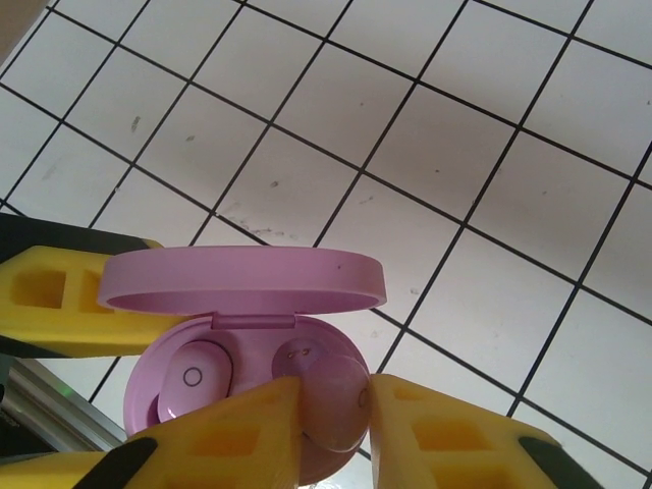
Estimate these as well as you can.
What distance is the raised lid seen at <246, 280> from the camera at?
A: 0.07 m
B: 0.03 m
A
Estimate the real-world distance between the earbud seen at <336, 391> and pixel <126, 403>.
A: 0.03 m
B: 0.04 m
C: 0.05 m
C
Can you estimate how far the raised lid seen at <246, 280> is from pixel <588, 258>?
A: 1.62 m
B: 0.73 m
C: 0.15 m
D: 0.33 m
D
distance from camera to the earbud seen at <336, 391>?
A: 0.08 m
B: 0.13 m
A
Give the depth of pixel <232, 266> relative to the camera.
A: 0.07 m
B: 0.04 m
A
